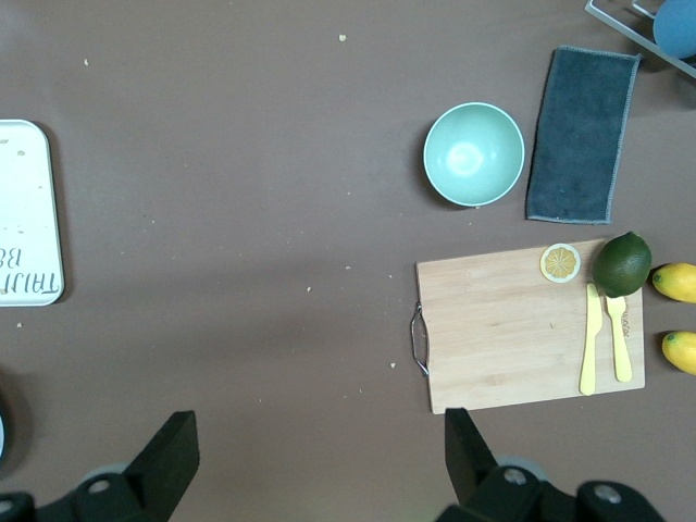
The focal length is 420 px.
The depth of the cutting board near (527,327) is 619 mm.
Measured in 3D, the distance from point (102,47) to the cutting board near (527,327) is 724 mm.
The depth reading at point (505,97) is 586 mm.
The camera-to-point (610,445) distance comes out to 653 mm.
